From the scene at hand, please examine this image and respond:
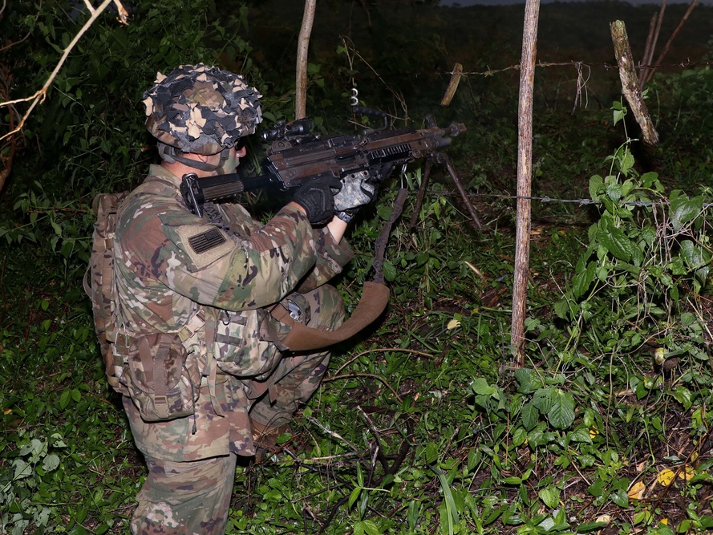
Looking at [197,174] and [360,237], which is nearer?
[197,174]

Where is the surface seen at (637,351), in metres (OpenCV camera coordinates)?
(1.34, 0.40, 3.33)

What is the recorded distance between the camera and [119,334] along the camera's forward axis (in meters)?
3.12

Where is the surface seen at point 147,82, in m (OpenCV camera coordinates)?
(-1.43, -1.27, 4.81)

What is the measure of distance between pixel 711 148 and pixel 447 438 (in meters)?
4.15

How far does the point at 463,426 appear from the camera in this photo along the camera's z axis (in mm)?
3332

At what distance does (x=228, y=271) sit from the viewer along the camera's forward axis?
9.44ft

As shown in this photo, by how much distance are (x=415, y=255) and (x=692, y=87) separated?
4.15m

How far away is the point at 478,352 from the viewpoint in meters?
3.82

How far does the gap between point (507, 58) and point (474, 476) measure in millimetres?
7799

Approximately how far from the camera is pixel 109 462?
13.0 ft

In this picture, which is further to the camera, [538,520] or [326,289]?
[326,289]

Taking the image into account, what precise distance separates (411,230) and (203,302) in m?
1.75

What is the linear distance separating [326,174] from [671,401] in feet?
6.13

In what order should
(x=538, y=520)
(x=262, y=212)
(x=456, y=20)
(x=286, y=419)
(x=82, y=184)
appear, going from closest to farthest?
(x=538, y=520)
(x=286, y=419)
(x=262, y=212)
(x=82, y=184)
(x=456, y=20)

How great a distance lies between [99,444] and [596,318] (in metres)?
2.82

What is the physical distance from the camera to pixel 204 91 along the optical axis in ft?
10.2

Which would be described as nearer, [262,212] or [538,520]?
[538,520]

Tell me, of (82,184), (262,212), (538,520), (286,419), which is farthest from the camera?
(82,184)

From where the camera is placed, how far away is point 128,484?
377 centimetres

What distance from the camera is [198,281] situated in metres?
2.88

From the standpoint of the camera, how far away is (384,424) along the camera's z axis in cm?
375

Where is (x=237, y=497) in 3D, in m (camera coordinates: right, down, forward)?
(-0.61, 1.18, 3.61)
